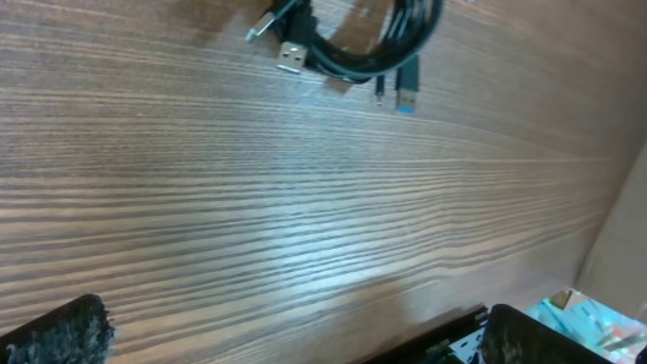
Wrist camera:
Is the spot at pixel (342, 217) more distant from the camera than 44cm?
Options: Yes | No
No
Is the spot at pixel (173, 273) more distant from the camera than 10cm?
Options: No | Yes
Yes
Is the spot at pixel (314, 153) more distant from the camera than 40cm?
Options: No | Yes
No
